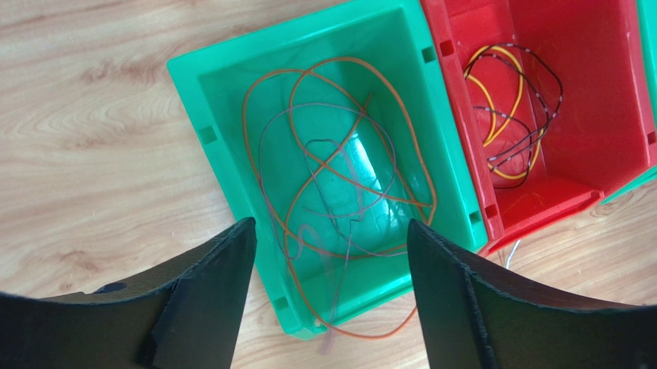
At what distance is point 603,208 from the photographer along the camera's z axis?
0.294 metres

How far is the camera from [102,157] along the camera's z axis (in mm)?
213

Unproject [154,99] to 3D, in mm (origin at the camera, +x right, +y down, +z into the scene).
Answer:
(-116, -57, 214)

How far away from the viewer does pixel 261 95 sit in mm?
217

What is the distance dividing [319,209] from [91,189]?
151 mm

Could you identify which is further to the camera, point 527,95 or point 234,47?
point 527,95

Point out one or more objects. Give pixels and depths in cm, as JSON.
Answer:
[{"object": "green bin", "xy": [185, 73], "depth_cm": 14.2}]

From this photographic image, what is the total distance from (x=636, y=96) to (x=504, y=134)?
8.1 cm

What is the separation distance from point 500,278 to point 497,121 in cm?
20.9

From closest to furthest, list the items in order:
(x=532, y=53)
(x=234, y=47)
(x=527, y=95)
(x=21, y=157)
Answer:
(x=234, y=47) < (x=21, y=157) < (x=532, y=53) < (x=527, y=95)

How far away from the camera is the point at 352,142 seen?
23.9cm

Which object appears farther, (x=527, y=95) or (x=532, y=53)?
(x=527, y=95)

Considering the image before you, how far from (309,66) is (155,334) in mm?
175

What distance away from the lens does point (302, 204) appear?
0.239m

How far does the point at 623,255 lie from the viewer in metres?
0.307

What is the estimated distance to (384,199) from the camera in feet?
0.821

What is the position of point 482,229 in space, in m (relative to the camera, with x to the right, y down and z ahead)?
(0.082, 0.023, 0.183)

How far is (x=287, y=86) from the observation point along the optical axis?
0.221 meters
